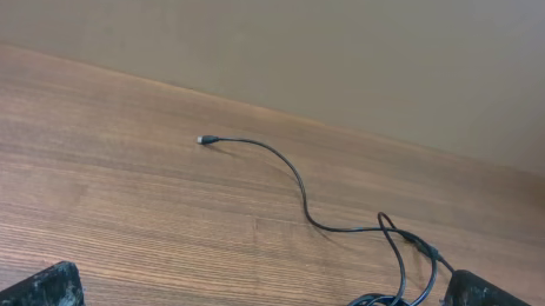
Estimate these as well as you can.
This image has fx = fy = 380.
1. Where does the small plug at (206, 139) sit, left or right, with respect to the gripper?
Looks like left.
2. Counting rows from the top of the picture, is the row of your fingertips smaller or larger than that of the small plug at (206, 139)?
The row number is larger for the fingertips.
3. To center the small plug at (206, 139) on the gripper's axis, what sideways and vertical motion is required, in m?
It's 0.079 m to the left and 0.127 m down in the gripper's frame.
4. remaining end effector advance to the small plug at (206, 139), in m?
0.367 m.
